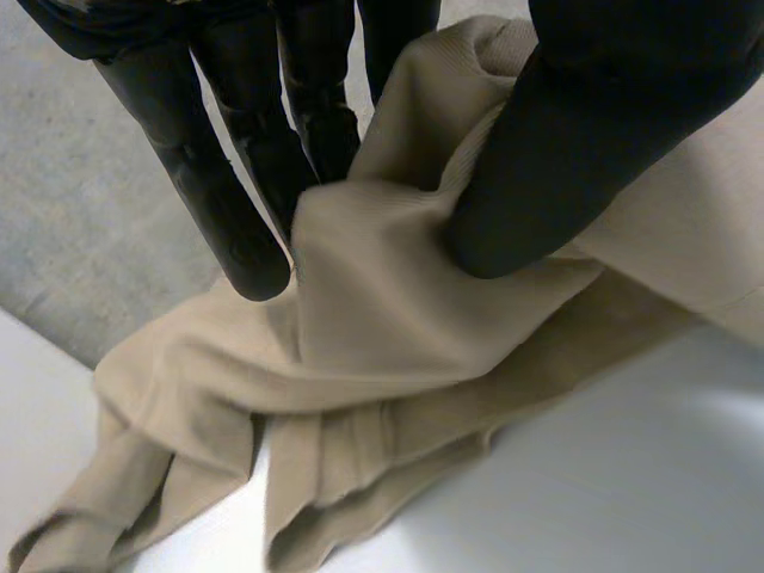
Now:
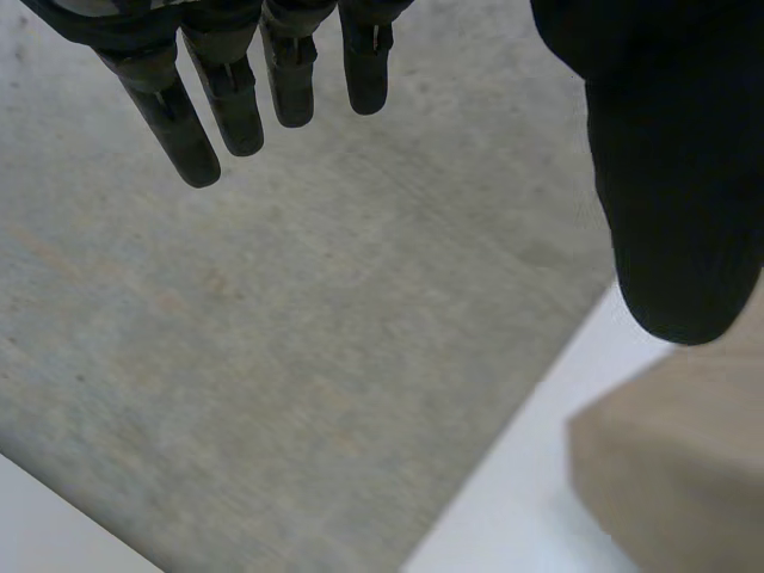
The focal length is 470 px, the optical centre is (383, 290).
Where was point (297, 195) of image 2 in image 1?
out of view
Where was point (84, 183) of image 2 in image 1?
out of view
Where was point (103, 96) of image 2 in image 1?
out of view
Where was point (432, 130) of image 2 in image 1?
out of view
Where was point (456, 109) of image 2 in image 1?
out of view
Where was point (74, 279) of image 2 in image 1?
out of view
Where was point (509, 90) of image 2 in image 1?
out of view
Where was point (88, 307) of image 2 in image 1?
out of view
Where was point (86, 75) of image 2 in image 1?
out of view
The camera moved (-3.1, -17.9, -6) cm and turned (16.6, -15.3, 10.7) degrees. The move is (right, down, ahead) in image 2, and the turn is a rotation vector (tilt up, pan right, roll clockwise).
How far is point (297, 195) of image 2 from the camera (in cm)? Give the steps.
Match in image 1: out of view, so can't triangulate
Estimated depth ≈ 59.6 cm
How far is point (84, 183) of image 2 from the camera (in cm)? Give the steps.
Match in image 1: out of view, so can't triangulate
Estimated depth ≈ 58.1 cm
